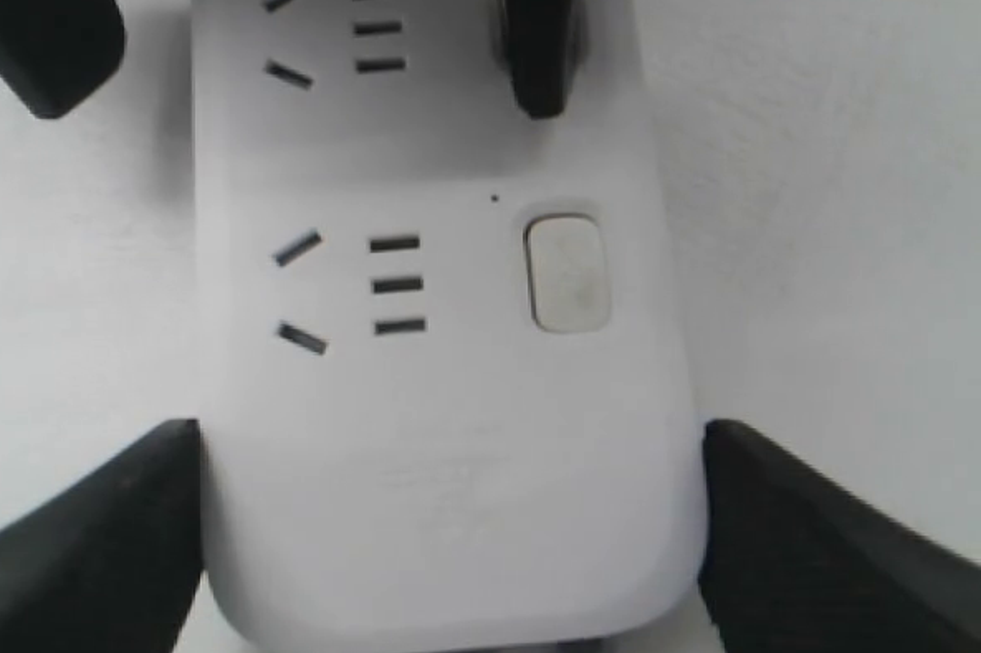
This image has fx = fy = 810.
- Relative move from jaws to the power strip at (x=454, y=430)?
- Left: 1 mm, then up: 17 mm, then back: 6 mm
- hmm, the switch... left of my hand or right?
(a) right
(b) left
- (a) right
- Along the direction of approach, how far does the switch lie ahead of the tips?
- 8 mm
